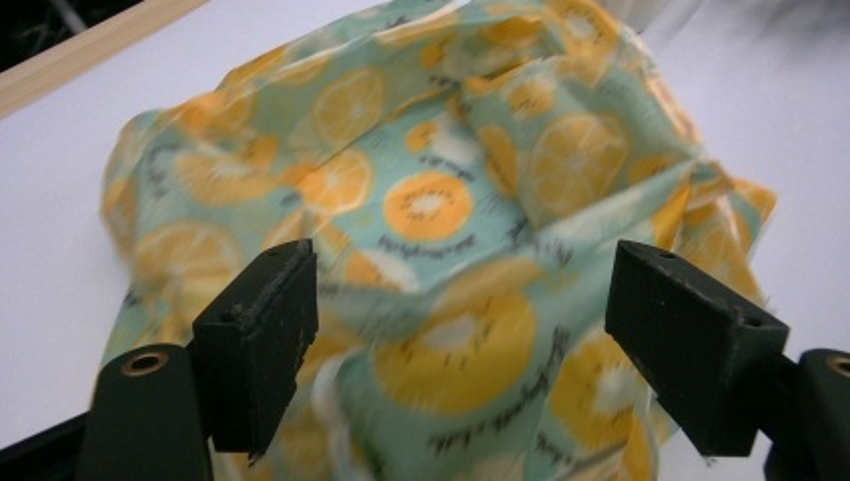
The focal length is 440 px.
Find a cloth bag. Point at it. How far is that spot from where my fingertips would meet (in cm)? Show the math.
Where the fingertips would meet: pixel (464, 265), depth ≈ 11.2 cm
Cloth bag: pixel (458, 137), depth ≈ 25.7 cm
Forward = object depth − fingertip depth = 25.7 − 11.2 = 14.5 cm
Right of the fingertips ≈ 1.0 cm
Down from the fingertips ≈ -6.7 cm
Straight-line distance = √(forward² + right² + down²) = √(14.5² + 1.0² + (-6.7)²) = 16.0 cm
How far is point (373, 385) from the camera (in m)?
0.12
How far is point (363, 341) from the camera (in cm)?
12.7
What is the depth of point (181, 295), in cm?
15.3
